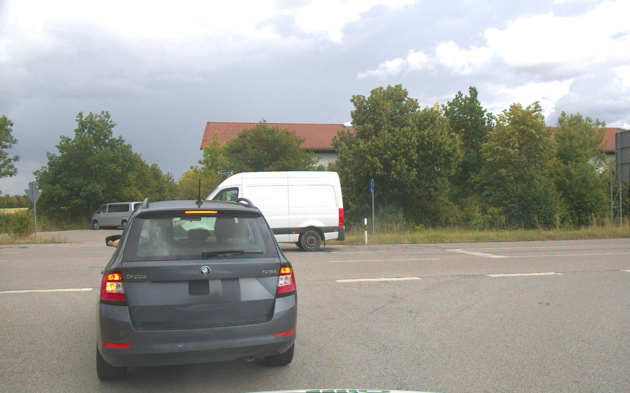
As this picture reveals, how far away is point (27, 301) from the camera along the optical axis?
26.9 ft

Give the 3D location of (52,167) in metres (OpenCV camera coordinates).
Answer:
(-21.26, -1.97, 42.06)

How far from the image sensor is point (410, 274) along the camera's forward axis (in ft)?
34.9

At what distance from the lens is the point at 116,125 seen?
1788 inches

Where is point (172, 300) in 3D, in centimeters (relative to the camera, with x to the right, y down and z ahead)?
(-106, 74, 381)

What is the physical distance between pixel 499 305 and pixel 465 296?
31.1 inches

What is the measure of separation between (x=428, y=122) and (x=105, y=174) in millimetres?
26001

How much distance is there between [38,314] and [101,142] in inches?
1546

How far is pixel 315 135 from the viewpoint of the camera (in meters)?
53.0

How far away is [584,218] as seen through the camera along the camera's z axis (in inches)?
1211

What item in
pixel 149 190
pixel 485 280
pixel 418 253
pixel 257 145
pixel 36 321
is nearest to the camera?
pixel 36 321

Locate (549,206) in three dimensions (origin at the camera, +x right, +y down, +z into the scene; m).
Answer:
(13.02, 0.71, 30.11)

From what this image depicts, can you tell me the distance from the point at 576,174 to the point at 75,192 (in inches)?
1438

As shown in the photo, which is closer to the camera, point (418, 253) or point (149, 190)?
point (418, 253)

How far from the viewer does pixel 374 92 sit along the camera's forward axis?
31.8 m

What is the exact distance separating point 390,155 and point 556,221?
34.7 feet

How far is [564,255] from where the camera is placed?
48.2ft

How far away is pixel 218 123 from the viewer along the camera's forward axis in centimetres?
5773

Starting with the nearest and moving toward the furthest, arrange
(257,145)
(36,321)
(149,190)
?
(36,321), (257,145), (149,190)

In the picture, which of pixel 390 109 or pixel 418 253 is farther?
pixel 390 109

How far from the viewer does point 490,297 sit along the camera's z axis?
8131 mm

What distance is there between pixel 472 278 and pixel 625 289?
101 inches

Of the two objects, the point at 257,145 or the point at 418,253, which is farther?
the point at 257,145
